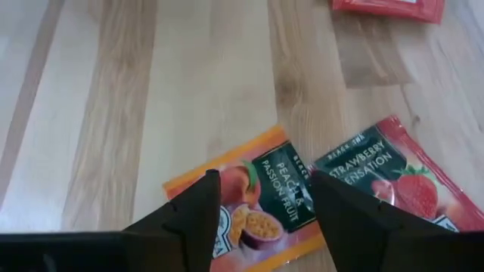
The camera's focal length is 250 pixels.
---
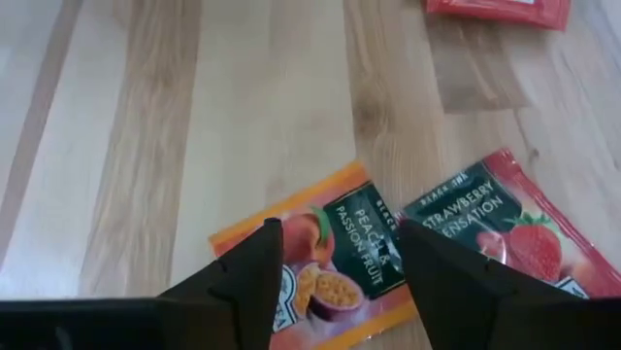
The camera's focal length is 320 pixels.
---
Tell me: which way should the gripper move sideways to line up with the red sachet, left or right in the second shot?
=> Right.
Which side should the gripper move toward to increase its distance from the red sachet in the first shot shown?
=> Left.
